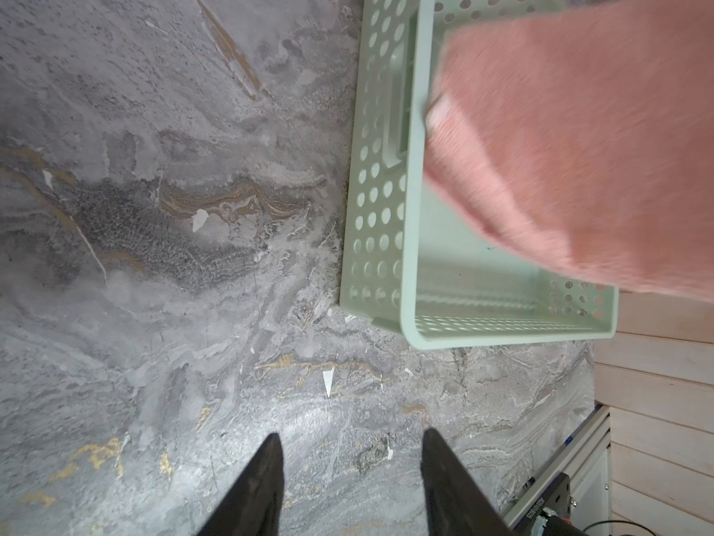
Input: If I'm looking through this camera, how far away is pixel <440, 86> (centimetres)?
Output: 16.4
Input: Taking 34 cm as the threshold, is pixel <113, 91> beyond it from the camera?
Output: No.
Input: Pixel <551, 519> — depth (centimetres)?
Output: 39.6
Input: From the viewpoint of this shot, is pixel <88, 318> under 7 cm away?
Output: No.
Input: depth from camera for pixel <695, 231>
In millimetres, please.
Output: 150
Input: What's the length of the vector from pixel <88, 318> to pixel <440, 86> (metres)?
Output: 0.208
